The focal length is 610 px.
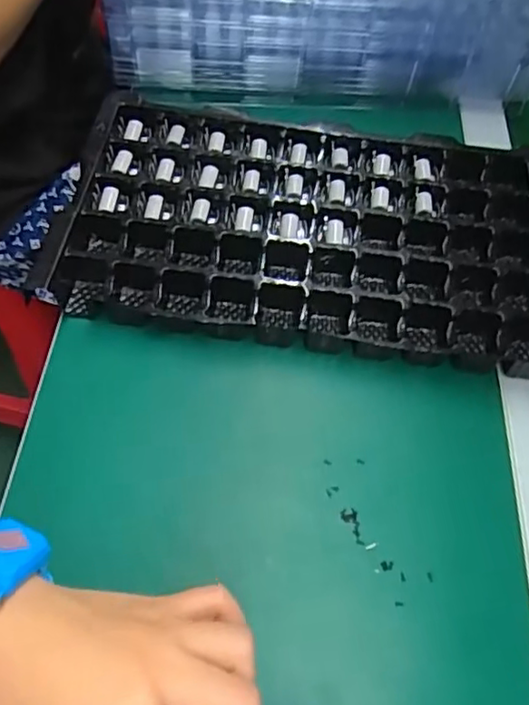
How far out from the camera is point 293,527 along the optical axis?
356 millimetres

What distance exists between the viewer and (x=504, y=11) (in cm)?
48.9

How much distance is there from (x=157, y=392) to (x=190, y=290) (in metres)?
0.073

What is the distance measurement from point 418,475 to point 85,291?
252 millimetres

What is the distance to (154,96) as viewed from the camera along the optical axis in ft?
1.721

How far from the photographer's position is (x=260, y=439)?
387 mm

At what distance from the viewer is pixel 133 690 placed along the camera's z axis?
0.803ft

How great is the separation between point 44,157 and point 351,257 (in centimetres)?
34.8

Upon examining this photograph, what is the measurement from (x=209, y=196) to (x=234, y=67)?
13.8cm

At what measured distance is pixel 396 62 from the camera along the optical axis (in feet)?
1.669

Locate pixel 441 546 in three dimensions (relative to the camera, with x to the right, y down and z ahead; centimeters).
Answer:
(10.0, 10.9, 35.1)

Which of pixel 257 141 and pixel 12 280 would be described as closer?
pixel 257 141

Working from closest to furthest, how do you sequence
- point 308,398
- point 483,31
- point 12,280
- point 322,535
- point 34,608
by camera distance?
point 34,608
point 322,535
point 308,398
point 483,31
point 12,280

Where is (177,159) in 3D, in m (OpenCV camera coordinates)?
(-0.067, -0.148, 0.464)

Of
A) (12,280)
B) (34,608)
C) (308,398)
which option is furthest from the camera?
(12,280)

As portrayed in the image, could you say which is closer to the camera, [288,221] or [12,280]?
[288,221]

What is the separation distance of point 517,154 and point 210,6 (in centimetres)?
26.6

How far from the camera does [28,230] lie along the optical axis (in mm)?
616

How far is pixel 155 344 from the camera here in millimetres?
414

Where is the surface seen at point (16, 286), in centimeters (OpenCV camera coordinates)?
(-28.2, -7.6, 69.8)

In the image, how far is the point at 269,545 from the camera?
1.150 feet

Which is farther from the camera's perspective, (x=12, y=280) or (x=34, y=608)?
(x=12, y=280)

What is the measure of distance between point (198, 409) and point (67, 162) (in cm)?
36.0
